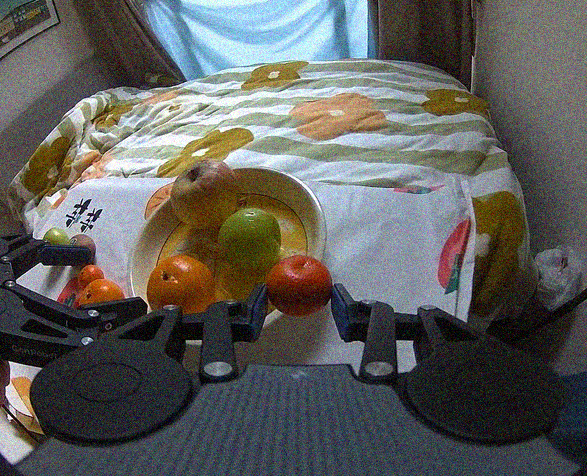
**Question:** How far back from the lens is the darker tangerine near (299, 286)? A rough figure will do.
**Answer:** The darker tangerine near (299, 286) has a depth from the camera of 133 mm.

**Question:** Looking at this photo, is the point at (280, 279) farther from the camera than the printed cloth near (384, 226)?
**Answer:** No

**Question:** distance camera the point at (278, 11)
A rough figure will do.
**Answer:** From the viewpoint of this photo, the point at (278, 11) is 1125 mm away.

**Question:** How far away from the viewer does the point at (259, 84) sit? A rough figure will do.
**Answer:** The camera sees the point at (259, 84) at a depth of 1006 mm.

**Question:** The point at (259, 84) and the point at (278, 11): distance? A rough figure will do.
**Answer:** Taking depth into account, the point at (259, 84) and the point at (278, 11) are 589 mm apart.

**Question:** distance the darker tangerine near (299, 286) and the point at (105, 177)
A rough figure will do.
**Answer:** The point at (105, 177) lies at a distance from the darker tangerine near (299, 286) of about 1021 mm.

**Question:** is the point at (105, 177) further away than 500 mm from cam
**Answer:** Yes

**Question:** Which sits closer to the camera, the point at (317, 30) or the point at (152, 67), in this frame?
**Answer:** Comparing the point at (317, 30) and the point at (152, 67), the smaller distance from the camera belongs to the point at (317, 30).

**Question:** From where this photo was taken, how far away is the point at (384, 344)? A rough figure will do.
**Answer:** From the viewpoint of this photo, the point at (384, 344) is 68 mm away.

